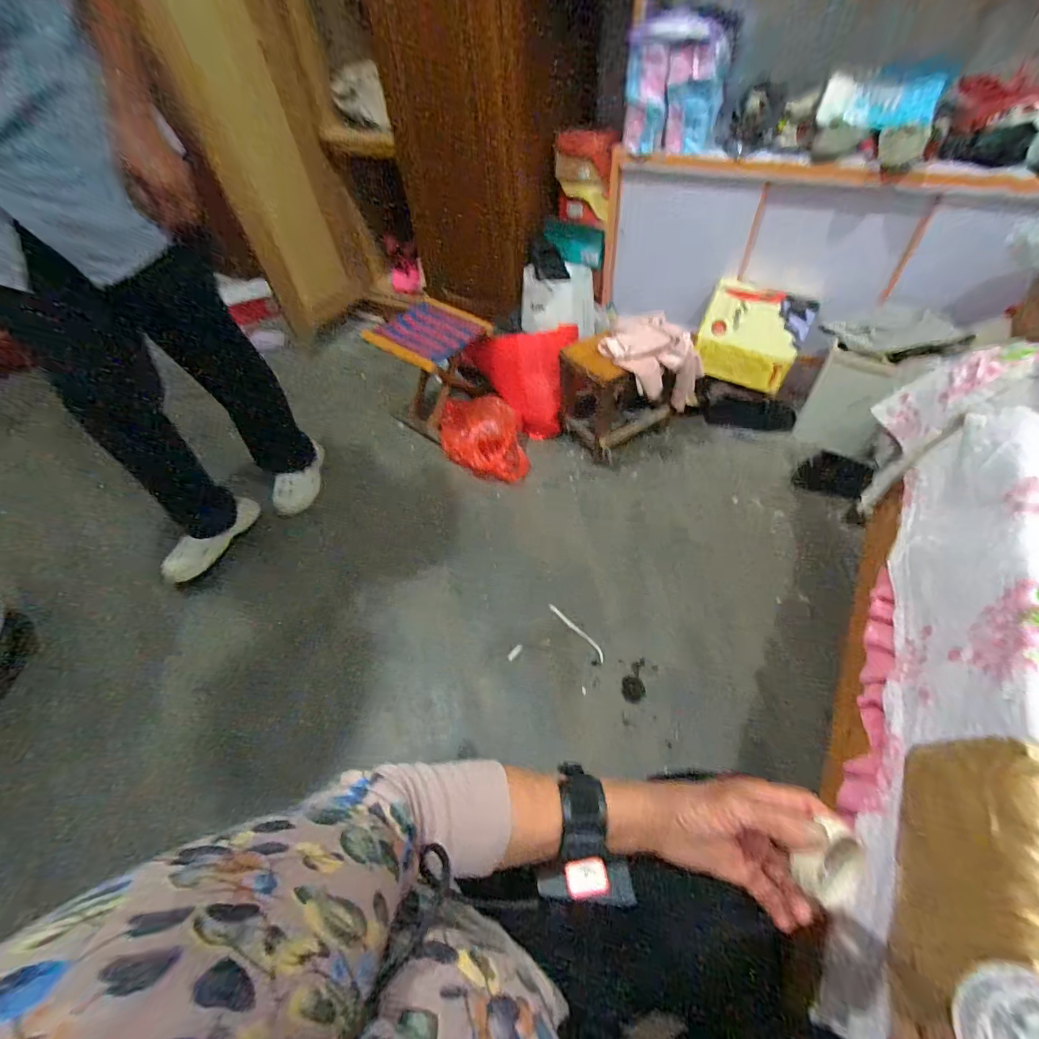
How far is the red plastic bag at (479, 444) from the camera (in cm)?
136.5
